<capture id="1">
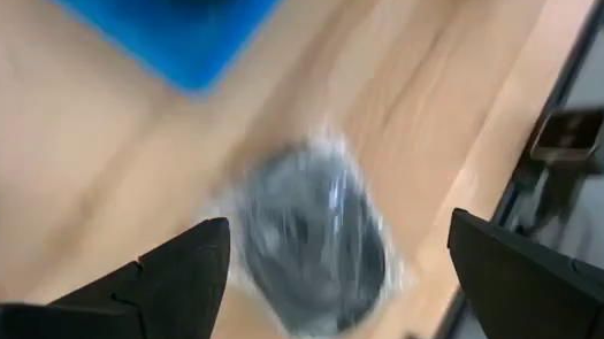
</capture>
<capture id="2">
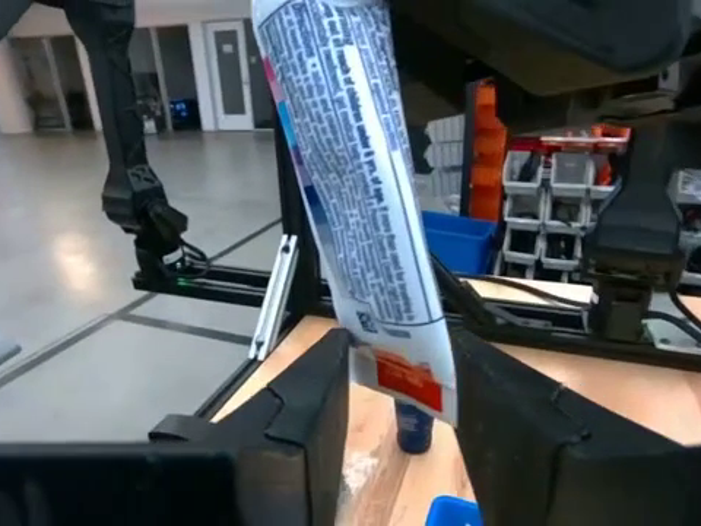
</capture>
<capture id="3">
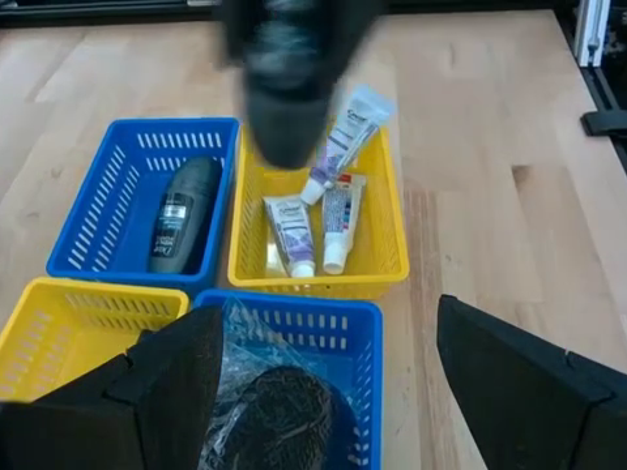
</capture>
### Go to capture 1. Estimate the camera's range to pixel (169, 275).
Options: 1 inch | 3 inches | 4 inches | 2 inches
3 inches

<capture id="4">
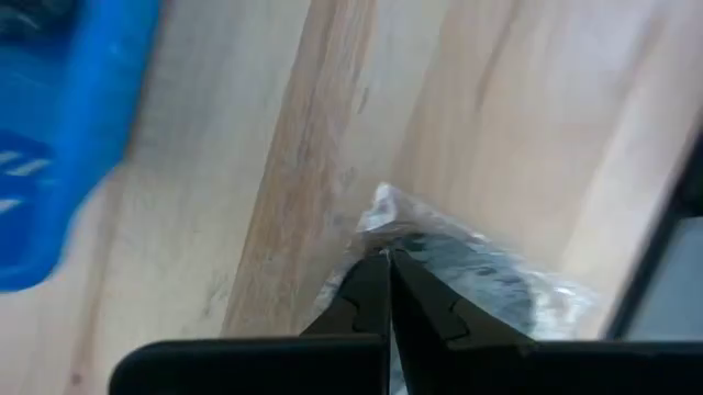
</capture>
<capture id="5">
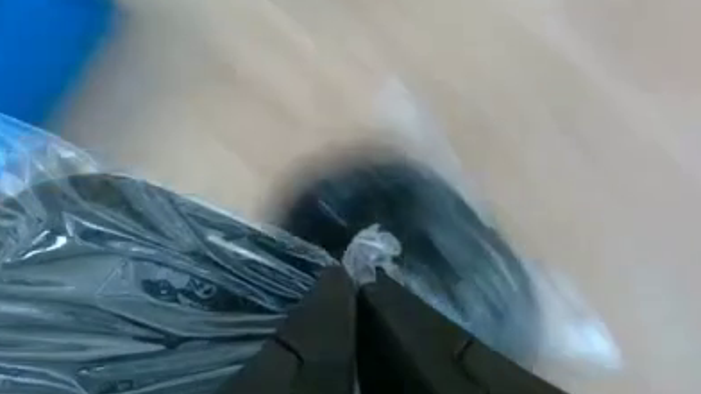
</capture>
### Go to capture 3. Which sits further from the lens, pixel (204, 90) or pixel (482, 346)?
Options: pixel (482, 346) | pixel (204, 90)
pixel (204, 90)

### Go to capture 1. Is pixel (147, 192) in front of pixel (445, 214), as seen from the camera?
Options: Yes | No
Yes

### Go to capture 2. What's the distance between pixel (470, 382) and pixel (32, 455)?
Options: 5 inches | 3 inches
3 inches

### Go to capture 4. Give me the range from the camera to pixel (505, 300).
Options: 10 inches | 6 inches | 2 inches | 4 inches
6 inches

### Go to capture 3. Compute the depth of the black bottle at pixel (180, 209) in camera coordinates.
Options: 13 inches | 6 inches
13 inches

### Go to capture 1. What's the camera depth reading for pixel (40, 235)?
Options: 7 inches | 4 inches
7 inches

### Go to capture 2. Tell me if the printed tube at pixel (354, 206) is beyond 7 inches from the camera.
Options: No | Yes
No

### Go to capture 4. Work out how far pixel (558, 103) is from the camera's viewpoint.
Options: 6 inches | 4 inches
6 inches

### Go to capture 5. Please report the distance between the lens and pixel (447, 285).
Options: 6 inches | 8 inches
8 inches

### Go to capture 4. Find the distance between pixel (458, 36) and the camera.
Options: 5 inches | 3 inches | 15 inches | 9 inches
5 inches

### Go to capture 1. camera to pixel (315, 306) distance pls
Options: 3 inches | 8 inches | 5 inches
8 inches

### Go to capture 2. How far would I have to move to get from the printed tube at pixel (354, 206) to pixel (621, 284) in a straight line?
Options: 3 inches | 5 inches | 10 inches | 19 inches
19 inches

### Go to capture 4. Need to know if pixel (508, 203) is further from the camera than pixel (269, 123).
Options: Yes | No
Yes

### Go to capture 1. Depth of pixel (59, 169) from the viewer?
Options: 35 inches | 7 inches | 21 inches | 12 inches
7 inches

